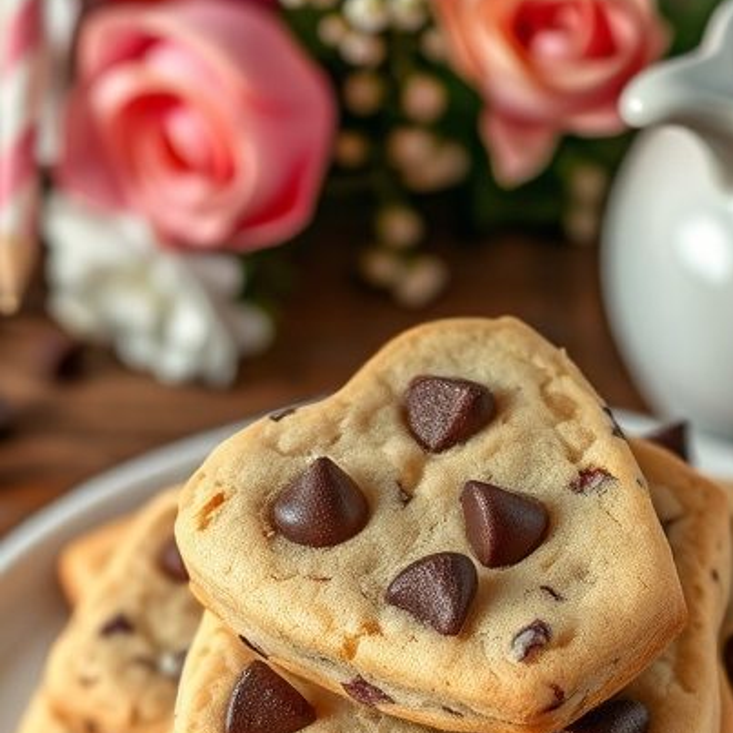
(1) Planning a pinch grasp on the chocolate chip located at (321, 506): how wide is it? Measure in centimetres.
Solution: 1.3 cm.
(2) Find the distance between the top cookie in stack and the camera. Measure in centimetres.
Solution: 39.4 cm.
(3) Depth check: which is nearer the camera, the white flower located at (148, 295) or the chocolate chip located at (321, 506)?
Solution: The chocolate chip.
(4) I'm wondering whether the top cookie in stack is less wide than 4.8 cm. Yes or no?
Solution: No.
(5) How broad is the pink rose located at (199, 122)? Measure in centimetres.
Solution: 5.2 cm.
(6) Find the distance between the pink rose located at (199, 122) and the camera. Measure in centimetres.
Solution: 54.2 cm.
